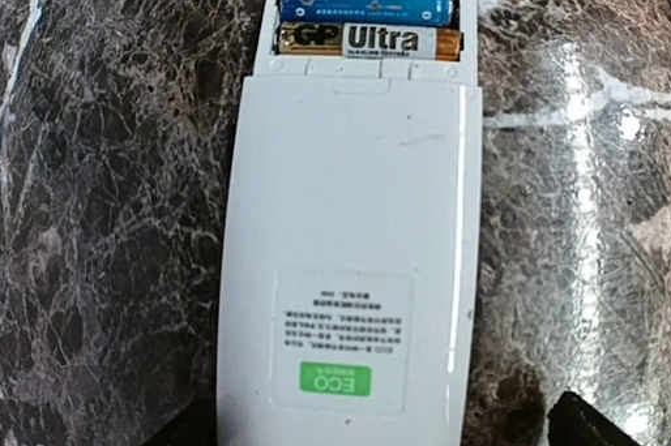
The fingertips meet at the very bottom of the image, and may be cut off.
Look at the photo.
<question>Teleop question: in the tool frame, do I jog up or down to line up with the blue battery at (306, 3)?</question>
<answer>up</answer>
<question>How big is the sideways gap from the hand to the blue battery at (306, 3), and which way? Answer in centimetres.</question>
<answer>left by 2 cm</answer>
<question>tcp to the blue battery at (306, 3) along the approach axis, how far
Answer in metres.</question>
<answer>0.05 m</answer>
